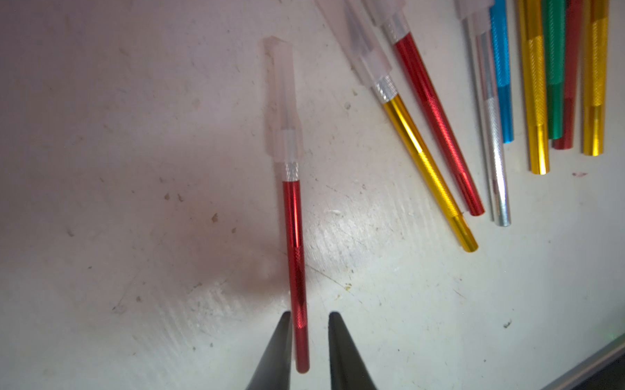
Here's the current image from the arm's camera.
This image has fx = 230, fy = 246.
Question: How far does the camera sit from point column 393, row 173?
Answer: 0.116m.

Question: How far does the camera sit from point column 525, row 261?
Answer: 0.149m.

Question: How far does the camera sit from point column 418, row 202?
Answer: 0.123m.

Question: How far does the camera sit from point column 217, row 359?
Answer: 0.114m.

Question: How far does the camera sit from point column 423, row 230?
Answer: 0.127m.

